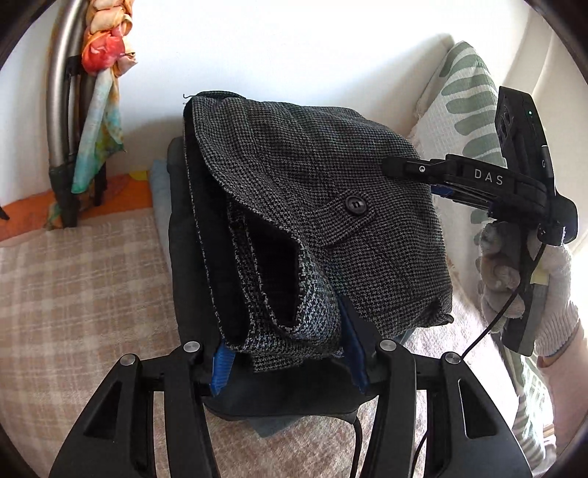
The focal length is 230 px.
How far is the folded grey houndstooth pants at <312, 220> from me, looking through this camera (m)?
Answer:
0.136 m
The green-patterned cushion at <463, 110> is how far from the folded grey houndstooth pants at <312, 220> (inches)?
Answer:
16.0 in
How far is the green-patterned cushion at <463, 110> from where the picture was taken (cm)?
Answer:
26.9 cm
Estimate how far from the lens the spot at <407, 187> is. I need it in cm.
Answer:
16.6 cm
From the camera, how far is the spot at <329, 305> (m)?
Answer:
0.095 m
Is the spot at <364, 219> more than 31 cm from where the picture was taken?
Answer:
no
